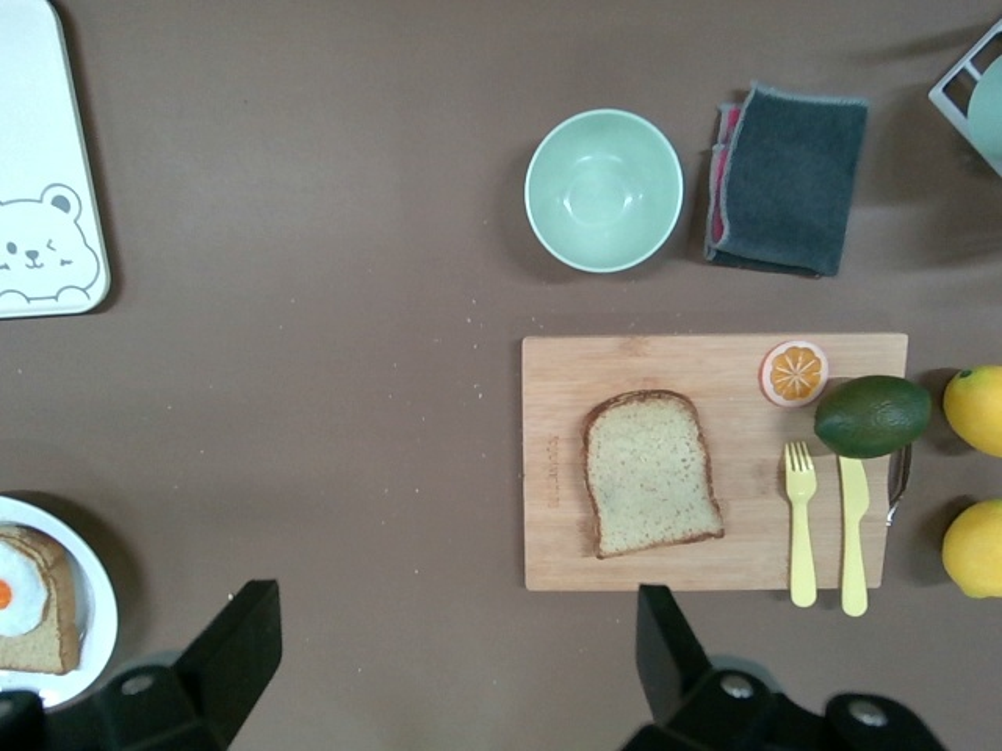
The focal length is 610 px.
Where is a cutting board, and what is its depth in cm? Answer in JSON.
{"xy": [572, 374], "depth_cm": 52.6}
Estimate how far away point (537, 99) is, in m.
0.498
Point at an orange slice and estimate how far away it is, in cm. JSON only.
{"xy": [794, 368], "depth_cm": 51.4}
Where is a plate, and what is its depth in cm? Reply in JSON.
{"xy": [96, 595], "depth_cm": 56.9}
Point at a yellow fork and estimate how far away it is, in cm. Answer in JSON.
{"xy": [802, 481], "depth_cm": 52.6}
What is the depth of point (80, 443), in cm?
57.1
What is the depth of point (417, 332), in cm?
53.8
